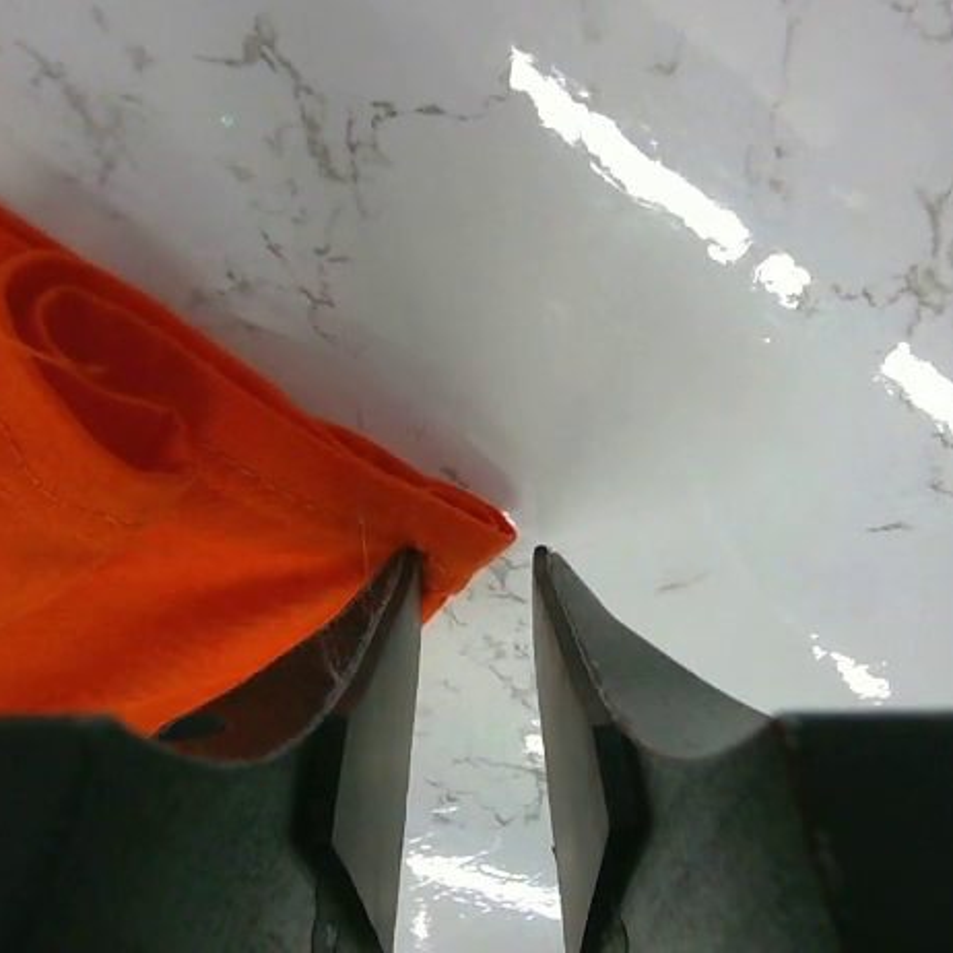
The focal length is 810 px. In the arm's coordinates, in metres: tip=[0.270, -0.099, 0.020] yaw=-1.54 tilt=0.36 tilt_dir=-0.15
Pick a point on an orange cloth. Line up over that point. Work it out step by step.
Orange cloth: at (87, 518)
Going straight down, the gripper lands at: (473, 563)
Error right in the picture: about -0.062 m
Error up in the picture: about 0.020 m
Picture right, in the arm's axes = (cos(yaw), sin(yaw)) = (cos(-1.54), sin(-1.54)) = (0.031, -1.000)
Picture up, in the arm's axes = (-sin(yaw), cos(yaw)) = (1.000, 0.031)
Move = error right * picture right + error up * picture up = -0.062 * (0.031, -1.000) + 0.020 * (1.000, 0.031) = (0.018, 0.063) m
Target = tip + move = (0.270, -0.099) + (0.018, 0.063) = (0.288, -0.036) m
Distance to move = sqrt(0.018^2 + 0.063^2) = 0.066 m
Lined up to begin with (within 0.02 m)? 0.066 >= 0.02, so no
